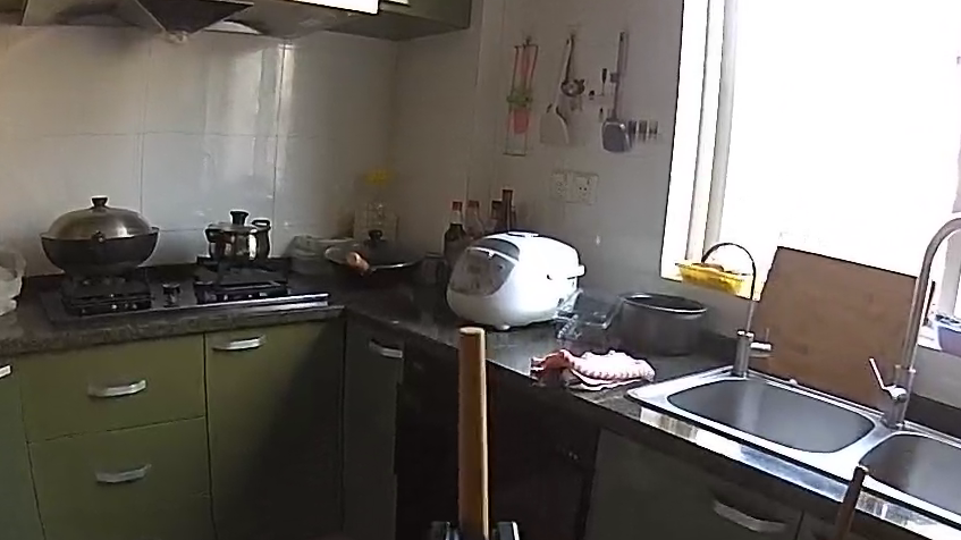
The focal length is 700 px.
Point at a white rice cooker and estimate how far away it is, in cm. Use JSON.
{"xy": [515, 279], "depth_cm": 160.5}
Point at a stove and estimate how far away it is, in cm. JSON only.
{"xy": [184, 290], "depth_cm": 175.8}
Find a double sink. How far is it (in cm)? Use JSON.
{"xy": [861, 446], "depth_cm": 106.2}
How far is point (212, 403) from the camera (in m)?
1.682
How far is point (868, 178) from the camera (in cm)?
137.2
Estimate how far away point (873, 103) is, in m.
1.331
